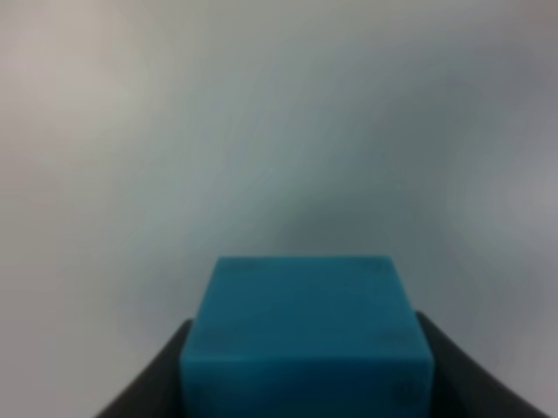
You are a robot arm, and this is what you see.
(1) For this image, determine the depth of pixel (259, 244). Report lengths in cm.
Solution: 20.2 cm
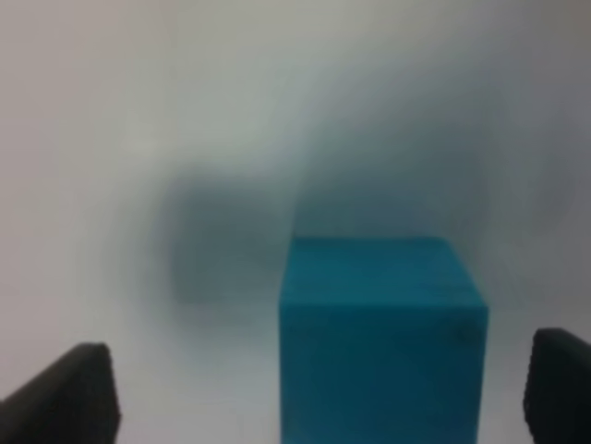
(2) For this image, determine the depth of pixel (545, 176). Report lengths in cm.
Solution: 14.2 cm
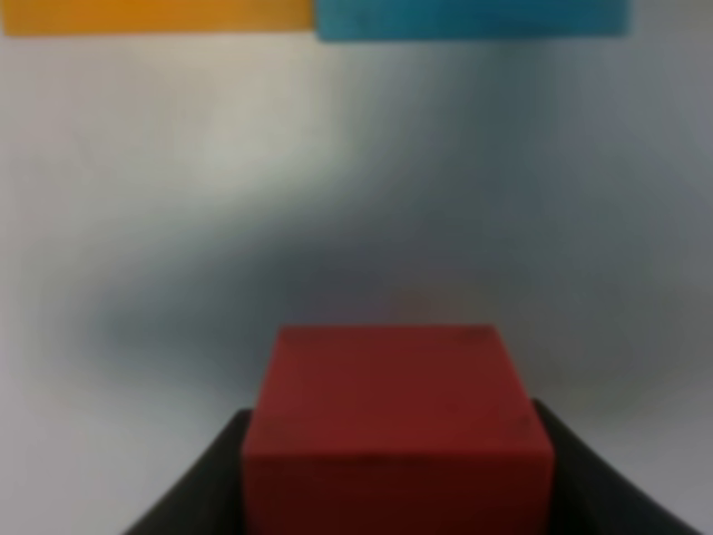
(3) For this image, determine the depth of pixel (407, 157). Report lengths in cm.
Solution: 13.0 cm
